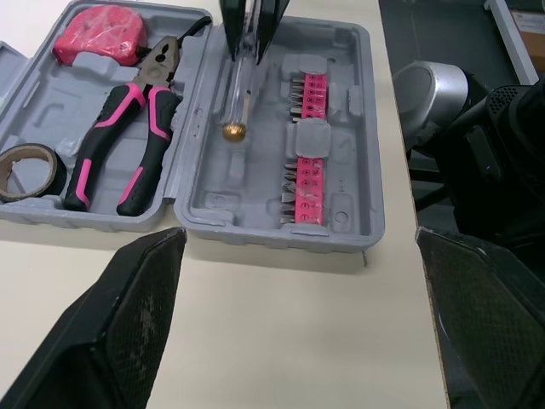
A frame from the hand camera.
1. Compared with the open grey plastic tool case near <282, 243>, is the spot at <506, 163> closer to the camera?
No.
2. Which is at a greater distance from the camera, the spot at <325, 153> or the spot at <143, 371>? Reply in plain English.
The spot at <325, 153> is further.
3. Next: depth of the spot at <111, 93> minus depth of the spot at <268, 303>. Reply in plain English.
43 mm more distance.
